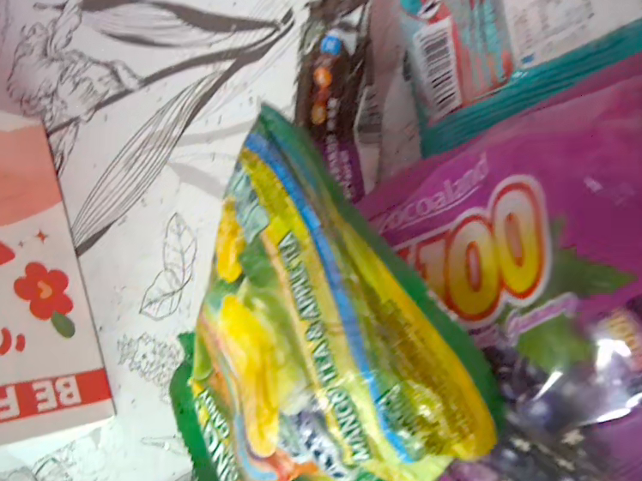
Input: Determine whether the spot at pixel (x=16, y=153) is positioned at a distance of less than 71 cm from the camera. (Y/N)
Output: Y
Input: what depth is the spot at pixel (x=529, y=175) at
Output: About 15.1 cm
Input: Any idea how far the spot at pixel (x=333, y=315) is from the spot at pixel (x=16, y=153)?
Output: About 33.8 cm
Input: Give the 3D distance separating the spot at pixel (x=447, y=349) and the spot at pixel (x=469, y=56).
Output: About 12.5 cm
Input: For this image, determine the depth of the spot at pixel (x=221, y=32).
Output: About 35.1 cm
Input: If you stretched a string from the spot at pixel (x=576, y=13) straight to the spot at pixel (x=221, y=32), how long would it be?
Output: About 21.2 cm
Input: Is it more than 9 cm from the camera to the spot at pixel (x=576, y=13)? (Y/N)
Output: Y
